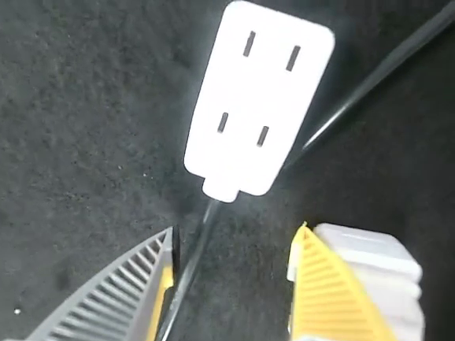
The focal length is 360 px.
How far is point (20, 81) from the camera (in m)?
0.128
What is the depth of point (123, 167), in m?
0.132
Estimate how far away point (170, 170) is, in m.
0.130
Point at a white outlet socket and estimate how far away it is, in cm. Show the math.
Position in the image: (259, 99)
Edge pixels: (200, 90), (302, 123)
Span in pixels = sqrt((302 - 200)^2 + (123 - 90)^2) = 107 px
True span ≈ 3.0 cm
Depth = focal length * true span / span in pixels = 360 * 3.0 / 107 = 10.1 cm
